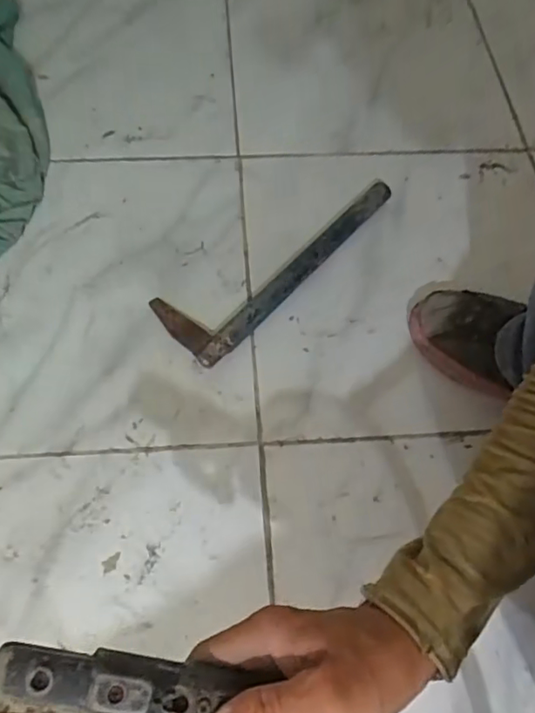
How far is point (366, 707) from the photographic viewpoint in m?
0.275

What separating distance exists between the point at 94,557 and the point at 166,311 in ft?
0.901

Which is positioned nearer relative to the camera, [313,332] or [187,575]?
[187,575]

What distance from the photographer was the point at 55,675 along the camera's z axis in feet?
0.865

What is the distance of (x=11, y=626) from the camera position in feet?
1.613

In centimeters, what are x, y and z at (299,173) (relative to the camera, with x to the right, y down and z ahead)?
(4.9, -28.0, 86.8)

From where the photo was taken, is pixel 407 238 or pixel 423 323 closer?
pixel 423 323

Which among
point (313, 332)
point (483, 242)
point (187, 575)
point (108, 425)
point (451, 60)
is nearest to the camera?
point (187, 575)

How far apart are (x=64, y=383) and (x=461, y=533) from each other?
1.416ft

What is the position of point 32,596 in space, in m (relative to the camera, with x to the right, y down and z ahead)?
(-0.208, 0.213, 0.502)

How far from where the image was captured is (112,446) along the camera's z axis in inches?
22.49

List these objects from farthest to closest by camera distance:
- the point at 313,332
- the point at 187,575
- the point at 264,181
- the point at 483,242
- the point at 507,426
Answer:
the point at 264,181
the point at 483,242
the point at 313,332
the point at 187,575
the point at 507,426

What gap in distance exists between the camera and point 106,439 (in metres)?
0.574

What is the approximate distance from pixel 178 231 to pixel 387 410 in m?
0.346

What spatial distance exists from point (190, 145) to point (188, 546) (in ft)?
1.778

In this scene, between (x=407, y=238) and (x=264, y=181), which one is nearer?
(x=407, y=238)

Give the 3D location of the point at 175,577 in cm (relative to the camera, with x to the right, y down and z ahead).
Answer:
(-8.4, 20.1, 51.5)

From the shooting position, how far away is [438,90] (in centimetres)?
94.5

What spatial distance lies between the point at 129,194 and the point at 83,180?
68 millimetres

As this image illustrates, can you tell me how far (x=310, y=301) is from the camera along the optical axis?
66.0cm

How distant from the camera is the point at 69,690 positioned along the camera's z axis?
0.867ft

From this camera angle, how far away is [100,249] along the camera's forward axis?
0.691 m

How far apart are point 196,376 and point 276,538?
7.42 inches
